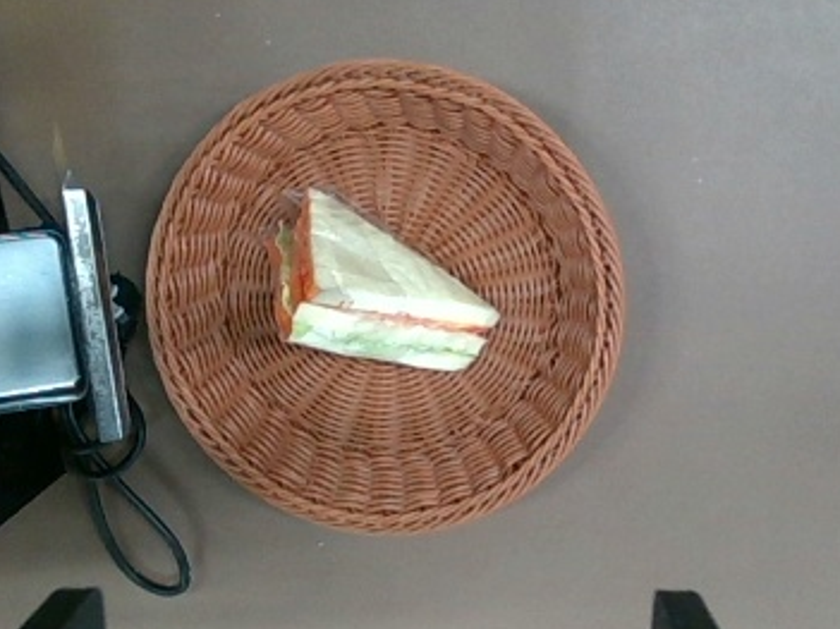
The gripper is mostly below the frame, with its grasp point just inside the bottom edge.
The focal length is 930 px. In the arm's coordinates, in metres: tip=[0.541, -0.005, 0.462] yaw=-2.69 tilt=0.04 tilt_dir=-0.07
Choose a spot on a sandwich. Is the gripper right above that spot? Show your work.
Sandwich: pixel (379, 295)
Spot straight below the gripper: (455, 297)
Error right in the image ≈ -0.039 m
Error up in the image ≈ 0.008 m
Image right, in the arm's axes = (cos(yaw), sin(yaw)) = (cos(-2.69), sin(-2.69)) = (-0.900, -0.436)
Image up, in the arm's axes = (-sin(yaw), cos(yaw)) = (0.436, -0.900)
Move = error right × image right + error up × image up = -0.039 × (-0.900, -0.436) + 0.008 × (0.436, -0.900) = (0.039, 0.010) m
New position = tip + move = (0.541, -0.005) + (0.039, 0.010) = (0.580, 0.005) m
Distance to move = √(0.039² + 0.010²) = 0.040 m
Lined up (within 0.02 m)? 0.040 ≥ 0.02, so no
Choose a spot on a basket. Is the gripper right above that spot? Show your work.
Basket: pixel (498, 175)
Spot straight below the gripper: (455, 297)
Error right in the image ≈ 0.027 m
Error up in the image ≈ 0.071 m
Image right, in the arm's axes = (cos(yaw), sin(yaw)) = (cos(-2.69), sin(-2.69)) = (-0.900, -0.436)
Image up, in the arm's axes = (-sin(yaw), cos(yaw)) = (0.436, -0.900)
Move = error right × image right + error up × image up = 0.027 × (-0.900, -0.436) + 0.071 × (0.436, -0.900) = (0.007, -0.076) m
New position = tip + move = (0.541, -0.005) + (0.007, -0.076) = (0.548, -0.081) m
Distance to move = √(0.007² + (-0.076)²) = 0.076 m
Lined up (within 0.02 m)? 0.076 ≥ 0.02, so no
